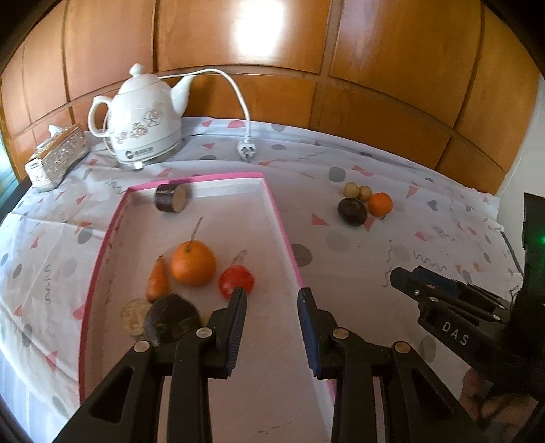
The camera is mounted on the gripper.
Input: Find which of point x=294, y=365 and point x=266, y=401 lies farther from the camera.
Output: Point x=294, y=365.
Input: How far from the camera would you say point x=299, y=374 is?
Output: Approximately 13.8 cm.
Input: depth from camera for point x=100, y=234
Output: Approximately 20.8 cm.
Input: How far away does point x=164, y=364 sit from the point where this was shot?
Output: Approximately 6.3 cm.
